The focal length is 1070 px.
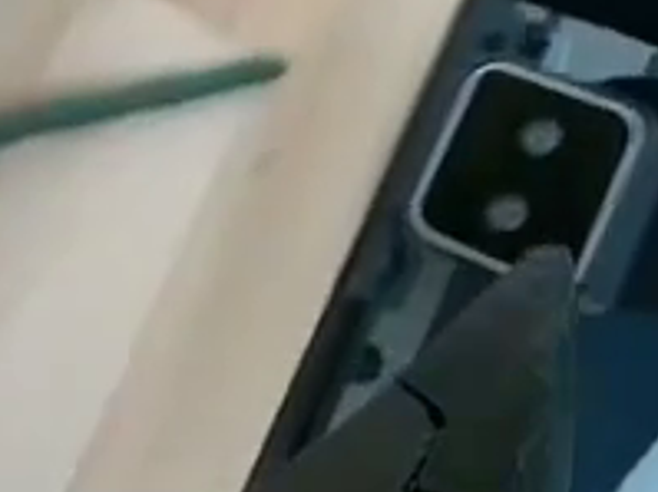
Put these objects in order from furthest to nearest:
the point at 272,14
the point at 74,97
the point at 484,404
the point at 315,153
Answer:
the point at 315,153 > the point at 272,14 > the point at 74,97 > the point at 484,404

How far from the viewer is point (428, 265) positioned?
0.248m

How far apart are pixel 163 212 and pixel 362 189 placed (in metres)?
0.056

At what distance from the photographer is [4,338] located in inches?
7.29

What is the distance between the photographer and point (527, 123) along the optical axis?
23.2 cm

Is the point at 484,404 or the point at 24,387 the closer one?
the point at 484,404

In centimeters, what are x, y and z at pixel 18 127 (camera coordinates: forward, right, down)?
(17.0, -4.5, -1.8)

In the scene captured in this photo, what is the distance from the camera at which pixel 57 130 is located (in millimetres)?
176

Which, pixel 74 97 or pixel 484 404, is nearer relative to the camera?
pixel 484 404

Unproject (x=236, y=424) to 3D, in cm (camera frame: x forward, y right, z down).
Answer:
(24.0, -1.8, 3.7)

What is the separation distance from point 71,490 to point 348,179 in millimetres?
80

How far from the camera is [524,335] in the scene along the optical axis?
8.4 centimetres

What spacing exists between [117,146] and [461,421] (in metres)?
0.127

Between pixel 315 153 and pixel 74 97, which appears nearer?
pixel 74 97

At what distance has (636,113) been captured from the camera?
0.222 metres

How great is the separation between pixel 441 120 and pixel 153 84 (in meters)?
0.078

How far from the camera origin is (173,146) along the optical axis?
19.6 centimetres

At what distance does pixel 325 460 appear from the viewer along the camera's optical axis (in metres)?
0.068

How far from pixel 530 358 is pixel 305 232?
0.507ft

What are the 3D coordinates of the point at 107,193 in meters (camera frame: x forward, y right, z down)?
(0.189, -0.035, -0.009)

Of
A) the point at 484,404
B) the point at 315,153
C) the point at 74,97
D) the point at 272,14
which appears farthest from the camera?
the point at 315,153

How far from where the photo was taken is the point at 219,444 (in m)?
0.238

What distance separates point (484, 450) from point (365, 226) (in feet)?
0.594
